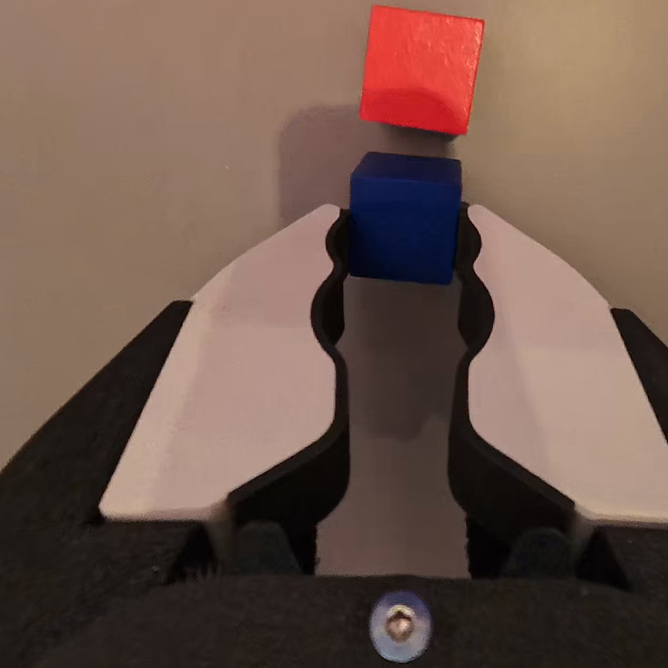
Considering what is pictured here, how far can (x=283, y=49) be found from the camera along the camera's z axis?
0.459 feet

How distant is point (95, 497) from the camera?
0.236ft

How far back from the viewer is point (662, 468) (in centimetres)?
6.7

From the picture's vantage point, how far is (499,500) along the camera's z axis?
0.072m

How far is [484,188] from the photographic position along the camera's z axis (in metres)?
0.142

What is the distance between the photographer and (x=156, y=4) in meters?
0.143

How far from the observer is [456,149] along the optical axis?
14.0 centimetres

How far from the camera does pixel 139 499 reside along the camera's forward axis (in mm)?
71

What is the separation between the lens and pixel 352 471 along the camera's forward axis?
190mm
